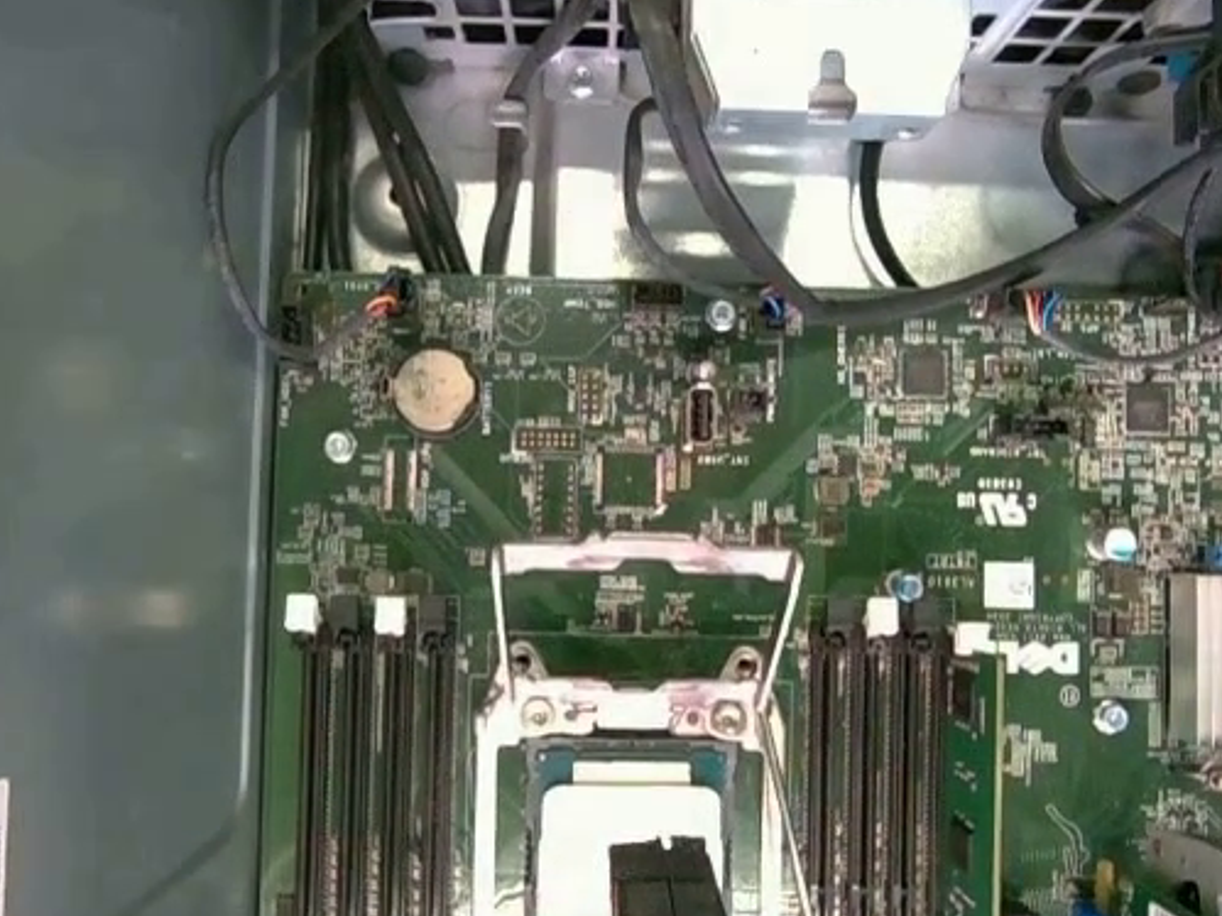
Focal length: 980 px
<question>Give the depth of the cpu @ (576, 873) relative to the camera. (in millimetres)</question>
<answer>229</answer>
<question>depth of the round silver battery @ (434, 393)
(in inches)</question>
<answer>9.3</answer>
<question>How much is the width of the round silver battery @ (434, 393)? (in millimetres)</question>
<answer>19</answer>
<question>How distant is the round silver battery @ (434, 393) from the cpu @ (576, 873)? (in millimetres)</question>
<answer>119</answer>
